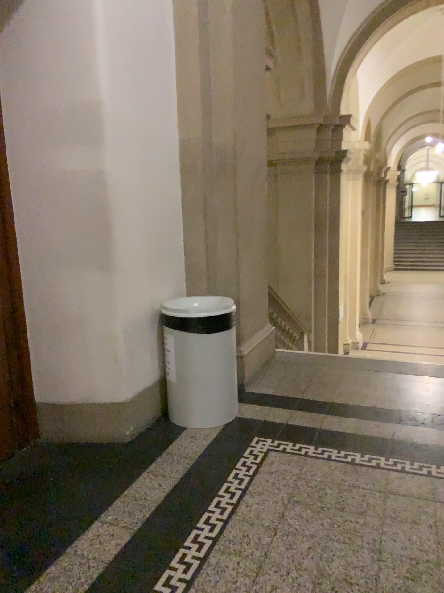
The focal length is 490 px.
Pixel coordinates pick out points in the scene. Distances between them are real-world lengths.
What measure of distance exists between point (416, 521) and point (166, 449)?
1286 mm

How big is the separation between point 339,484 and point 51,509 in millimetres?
1311

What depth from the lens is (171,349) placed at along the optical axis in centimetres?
295

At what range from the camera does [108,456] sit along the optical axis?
262 centimetres

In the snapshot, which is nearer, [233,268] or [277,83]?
[233,268]

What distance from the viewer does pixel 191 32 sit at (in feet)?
9.95

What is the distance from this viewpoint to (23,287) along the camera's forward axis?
8.75ft

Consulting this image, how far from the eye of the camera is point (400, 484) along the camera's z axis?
2258 mm

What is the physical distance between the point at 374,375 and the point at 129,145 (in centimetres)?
241

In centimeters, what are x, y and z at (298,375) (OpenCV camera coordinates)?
(59, 65, 375)

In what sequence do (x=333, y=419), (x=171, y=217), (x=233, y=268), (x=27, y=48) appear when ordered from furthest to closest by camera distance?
(x=233, y=268)
(x=171, y=217)
(x=333, y=419)
(x=27, y=48)

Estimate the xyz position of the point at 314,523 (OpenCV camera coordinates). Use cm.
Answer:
(38, 96, 200)

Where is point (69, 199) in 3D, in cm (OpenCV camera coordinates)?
(-80, -48, 258)

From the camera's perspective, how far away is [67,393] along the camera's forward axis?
2.78m

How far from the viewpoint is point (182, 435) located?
2.83 meters

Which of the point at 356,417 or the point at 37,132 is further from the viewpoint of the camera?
the point at 356,417

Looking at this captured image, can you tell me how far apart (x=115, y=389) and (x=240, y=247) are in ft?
4.45

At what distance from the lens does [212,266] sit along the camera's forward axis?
11.1 ft

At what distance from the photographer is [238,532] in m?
1.97

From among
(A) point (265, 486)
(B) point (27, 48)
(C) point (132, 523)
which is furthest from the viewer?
(B) point (27, 48)

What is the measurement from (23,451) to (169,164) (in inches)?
74.7

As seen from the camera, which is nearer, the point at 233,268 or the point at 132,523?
the point at 132,523

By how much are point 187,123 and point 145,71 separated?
16.0 inches
